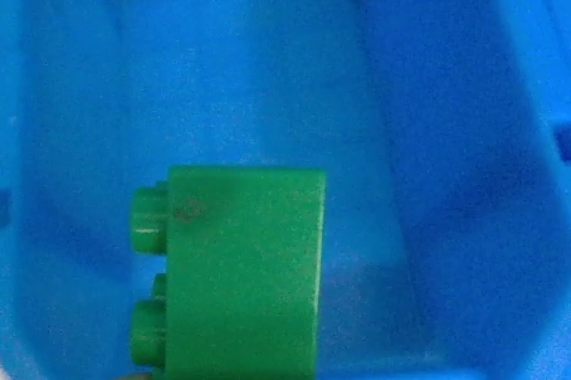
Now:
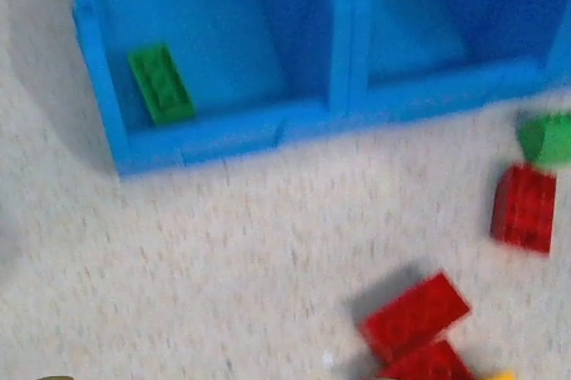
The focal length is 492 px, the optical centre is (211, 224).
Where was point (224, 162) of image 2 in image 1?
out of view
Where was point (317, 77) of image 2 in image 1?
[481, 331]
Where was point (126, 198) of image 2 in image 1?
out of view
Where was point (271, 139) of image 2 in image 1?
out of view
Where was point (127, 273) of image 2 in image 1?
out of view
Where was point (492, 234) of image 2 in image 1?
out of view
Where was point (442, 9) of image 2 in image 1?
out of view
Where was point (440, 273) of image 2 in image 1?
out of view
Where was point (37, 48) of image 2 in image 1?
hidden
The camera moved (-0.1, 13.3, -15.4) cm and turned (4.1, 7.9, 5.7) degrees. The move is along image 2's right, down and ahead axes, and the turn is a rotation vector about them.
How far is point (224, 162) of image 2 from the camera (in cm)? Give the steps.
Match in image 1: out of view, so can't triangulate
Depth ≈ 36.3 cm
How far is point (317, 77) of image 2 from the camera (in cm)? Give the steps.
Match in image 1: (481, 331)
Lens distortion: small
Corrected for the turn = (481, 331) rotated by (-4.1, -7.9, -5.7) degrees = (412, 337)
Parallax in y = 337 - 77 = 260 px
Pixels from centre = 337 - 224 = 113 px
Depth = (focal length * move down - pixels from centre * move ahead) / parallax = (492 * 13.3 - 113 * (-15.4)) / 260 = (6543.6 - (-1740.2)) / 260 = 8283.8 / 260 = 31.9 cm
